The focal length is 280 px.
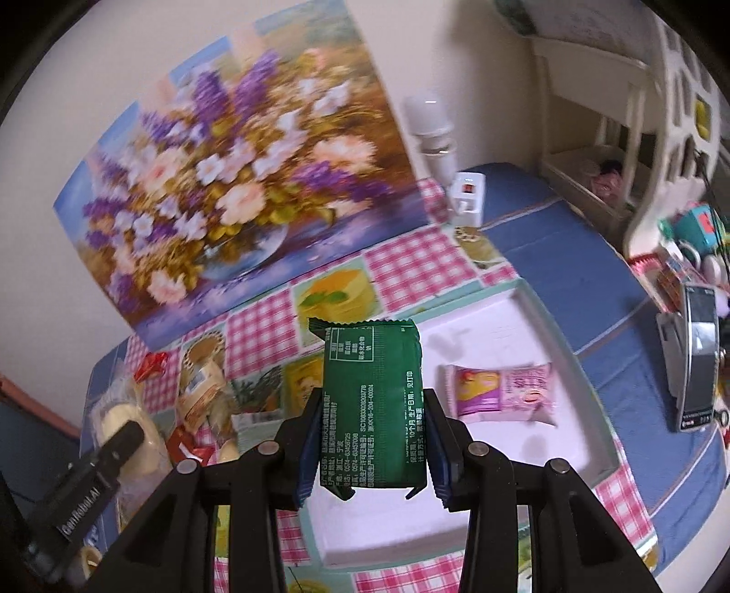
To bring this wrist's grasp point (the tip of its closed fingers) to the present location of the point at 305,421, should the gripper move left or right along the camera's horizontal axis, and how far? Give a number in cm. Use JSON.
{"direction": "left", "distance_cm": 2.4}

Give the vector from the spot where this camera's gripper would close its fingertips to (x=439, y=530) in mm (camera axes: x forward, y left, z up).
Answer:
(66, -62, -152)

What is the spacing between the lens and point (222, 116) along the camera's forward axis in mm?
255

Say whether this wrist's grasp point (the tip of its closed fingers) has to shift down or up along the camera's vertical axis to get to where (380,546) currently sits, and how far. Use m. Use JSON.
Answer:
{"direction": "down", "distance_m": 0.174}

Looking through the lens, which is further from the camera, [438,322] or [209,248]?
[209,248]

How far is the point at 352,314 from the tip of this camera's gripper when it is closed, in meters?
0.23

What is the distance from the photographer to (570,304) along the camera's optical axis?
271 mm

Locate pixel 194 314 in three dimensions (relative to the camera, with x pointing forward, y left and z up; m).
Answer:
(0.426, 0.309, 0.013)

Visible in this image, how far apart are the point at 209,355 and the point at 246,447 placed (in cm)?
21.1

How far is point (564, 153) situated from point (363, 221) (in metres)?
0.48

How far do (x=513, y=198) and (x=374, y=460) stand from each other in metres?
0.46

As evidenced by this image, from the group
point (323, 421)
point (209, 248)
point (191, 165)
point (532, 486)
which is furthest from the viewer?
point (209, 248)

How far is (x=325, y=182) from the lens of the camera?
344 millimetres

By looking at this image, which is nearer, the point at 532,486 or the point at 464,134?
the point at 532,486

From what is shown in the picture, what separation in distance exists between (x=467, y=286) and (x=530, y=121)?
1.345 ft

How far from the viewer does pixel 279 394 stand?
323 mm

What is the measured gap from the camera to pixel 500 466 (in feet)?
0.21

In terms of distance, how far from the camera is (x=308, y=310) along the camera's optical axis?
1.252ft

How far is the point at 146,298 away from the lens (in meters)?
0.39

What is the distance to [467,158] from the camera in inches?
17.68

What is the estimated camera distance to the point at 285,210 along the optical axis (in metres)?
0.36

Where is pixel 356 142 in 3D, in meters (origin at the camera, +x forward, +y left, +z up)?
(0.315, 0.018, 0.236)

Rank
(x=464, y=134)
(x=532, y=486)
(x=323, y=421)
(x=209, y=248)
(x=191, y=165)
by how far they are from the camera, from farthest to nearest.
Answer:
(x=464, y=134), (x=209, y=248), (x=191, y=165), (x=323, y=421), (x=532, y=486)

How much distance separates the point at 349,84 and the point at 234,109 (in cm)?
15.2

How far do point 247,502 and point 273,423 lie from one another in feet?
0.79

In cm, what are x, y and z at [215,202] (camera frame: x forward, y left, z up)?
(32.7, 21.8, 16.7)

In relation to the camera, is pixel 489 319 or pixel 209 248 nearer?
pixel 489 319
